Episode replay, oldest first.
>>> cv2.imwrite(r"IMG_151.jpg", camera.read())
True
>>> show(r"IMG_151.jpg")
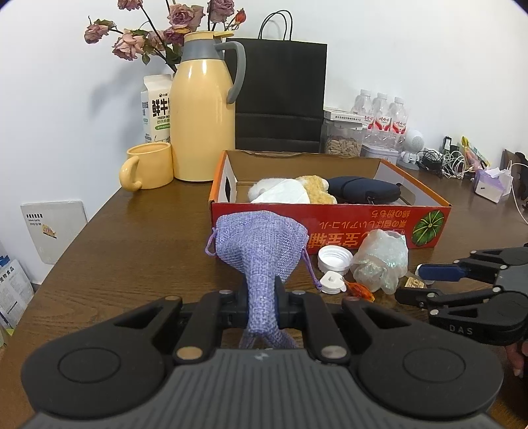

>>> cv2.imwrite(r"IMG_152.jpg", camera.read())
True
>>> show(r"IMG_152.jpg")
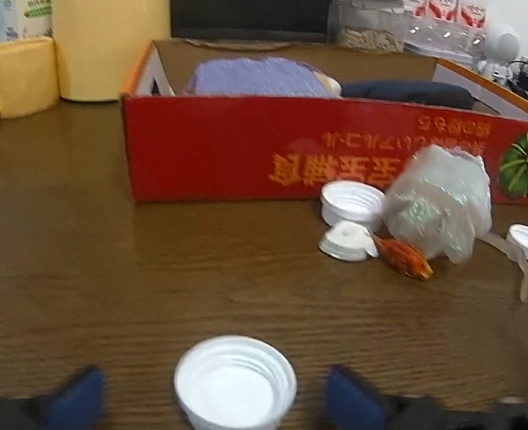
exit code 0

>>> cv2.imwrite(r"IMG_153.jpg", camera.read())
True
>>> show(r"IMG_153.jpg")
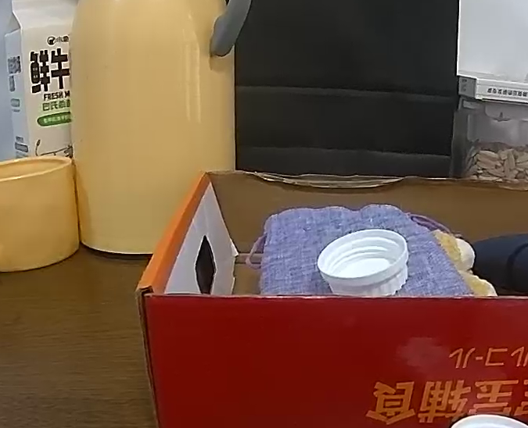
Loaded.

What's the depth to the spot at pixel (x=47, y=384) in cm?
27.7
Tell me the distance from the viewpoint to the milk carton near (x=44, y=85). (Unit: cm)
50.7
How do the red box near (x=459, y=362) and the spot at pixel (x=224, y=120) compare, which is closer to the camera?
red box near (x=459, y=362)
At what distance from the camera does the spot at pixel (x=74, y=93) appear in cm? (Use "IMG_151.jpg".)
55.3
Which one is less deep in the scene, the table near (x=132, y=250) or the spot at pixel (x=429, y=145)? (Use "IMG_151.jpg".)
table near (x=132, y=250)
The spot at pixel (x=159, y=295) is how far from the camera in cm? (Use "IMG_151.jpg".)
22.5
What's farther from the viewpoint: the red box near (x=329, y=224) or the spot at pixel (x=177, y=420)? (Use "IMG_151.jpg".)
red box near (x=329, y=224)
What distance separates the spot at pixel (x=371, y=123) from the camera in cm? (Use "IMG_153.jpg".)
57.8
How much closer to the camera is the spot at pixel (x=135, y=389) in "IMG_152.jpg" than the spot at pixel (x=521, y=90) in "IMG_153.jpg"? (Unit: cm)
36.4
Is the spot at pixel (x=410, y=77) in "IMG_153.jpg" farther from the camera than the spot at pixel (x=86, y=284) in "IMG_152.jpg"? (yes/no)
yes
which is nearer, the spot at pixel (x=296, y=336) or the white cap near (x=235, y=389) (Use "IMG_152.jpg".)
white cap near (x=235, y=389)
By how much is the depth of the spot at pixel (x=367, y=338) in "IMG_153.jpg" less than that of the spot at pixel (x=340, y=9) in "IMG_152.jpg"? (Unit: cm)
38.0
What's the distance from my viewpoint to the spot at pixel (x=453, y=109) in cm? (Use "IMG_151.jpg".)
66.0
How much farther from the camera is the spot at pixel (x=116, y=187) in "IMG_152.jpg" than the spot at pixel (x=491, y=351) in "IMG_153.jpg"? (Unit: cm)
8.8
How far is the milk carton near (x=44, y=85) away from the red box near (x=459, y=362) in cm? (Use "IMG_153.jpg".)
44.3
